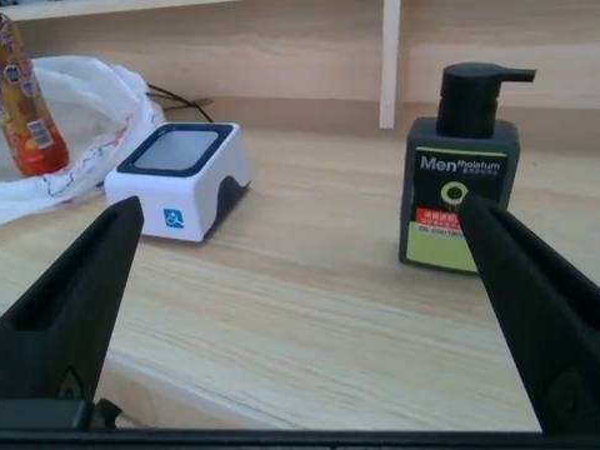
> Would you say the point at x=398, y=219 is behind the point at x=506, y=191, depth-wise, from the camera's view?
Yes.
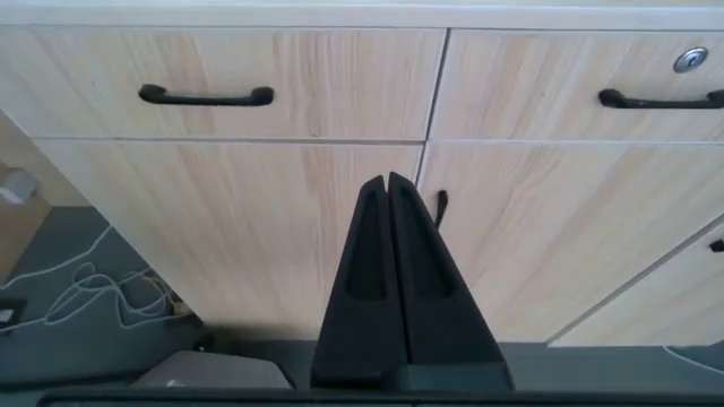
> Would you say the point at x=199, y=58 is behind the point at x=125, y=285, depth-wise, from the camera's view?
No.
